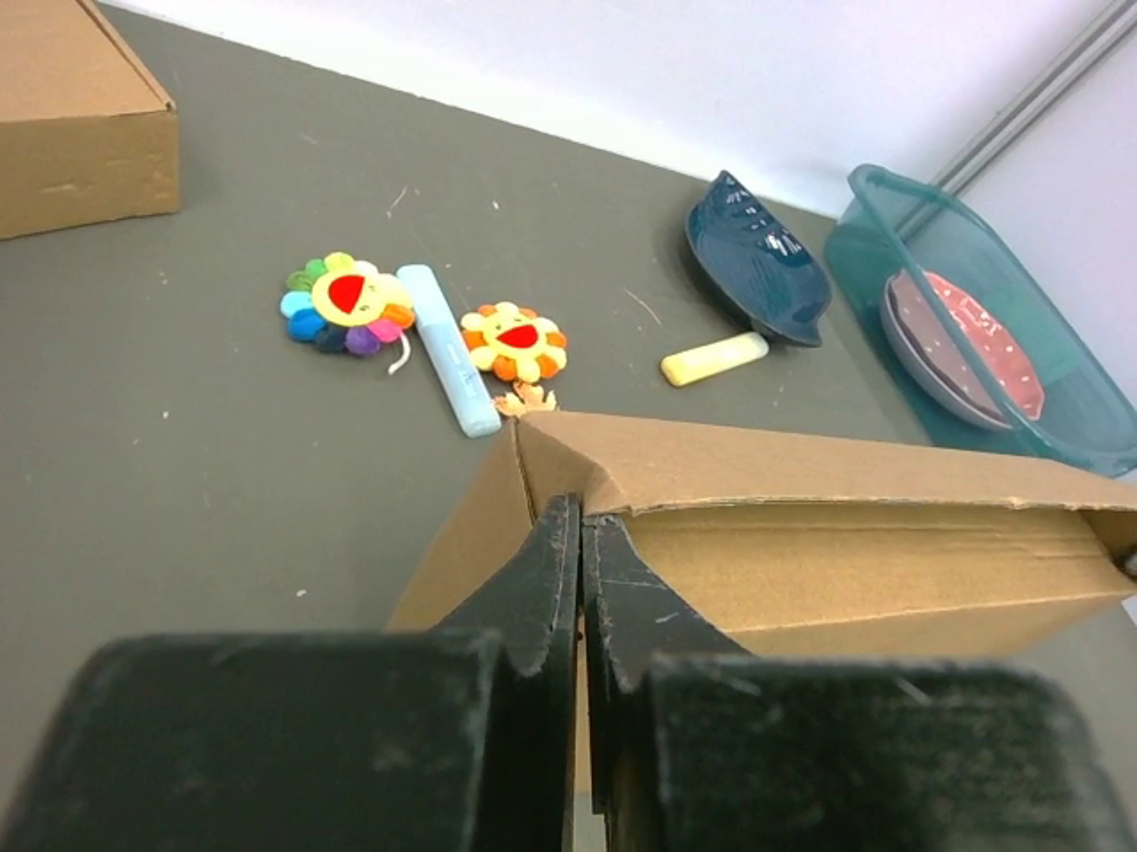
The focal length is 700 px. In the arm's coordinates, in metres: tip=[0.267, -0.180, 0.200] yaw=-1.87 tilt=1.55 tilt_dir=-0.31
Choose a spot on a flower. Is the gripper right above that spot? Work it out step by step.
Flower: at (519, 345)
Going straight down, the gripper lands at: (581, 516)
Offset right in the picture ≈ 0.041 m (as if seen from straight overhead; perspective puts the point's pixel left of the landing spot)
Offset up in the picture ≈ 0.225 m
Picture right, in the arm's axes = (cos(yaw), sin(yaw)) = (cos(-1.87), sin(-1.87)) = (-0.295, -0.956)
Picture up, in the arm's axes = (-sin(yaw), cos(yaw)) = (0.956, -0.295)
Move = offset right × picture right + offset up × picture up = 0.041 × (-0.295, -0.956) + 0.225 × (0.956, -0.295) = (0.203, -0.106) m
Goal = tip + move = (0.267, -0.180) + (0.203, -0.106) = (0.470, -0.286) m
Distance to move = √(0.203² + (-0.106)²) = 0.229 m
Lined up (within 0.02 m)? 0.229 ≥ 0.02, so no
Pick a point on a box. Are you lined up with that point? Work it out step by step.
Box: at (89, 125)
Going straight down, the gripper lands at: (581, 516)
Offset right in the picture ≈ -0.192 m
Offset up in the picture ≈ 0.229 m
Picture right, in the arm's axes = (cos(yaw), sin(yaw)) = (cos(-1.87), sin(-1.87)) = (-0.295, -0.956)
Picture up, in the arm's axes = (-sin(yaw), cos(yaw)) = (0.956, -0.295)
Move = offset right × picture right + offset up × picture up = -0.192 × (-0.295, -0.956) + 0.229 × (0.956, -0.295) = (0.276, 0.116) m
Goal = tip + move = (0.267, -0.180) + (0.276, 0.116) = (0.543, -0.064) m
Distance to move = √(0.276² + 0.116²) = 0.299 m
Lined up (within 0.02 m)? 0.299 ≥ 0.02, so no
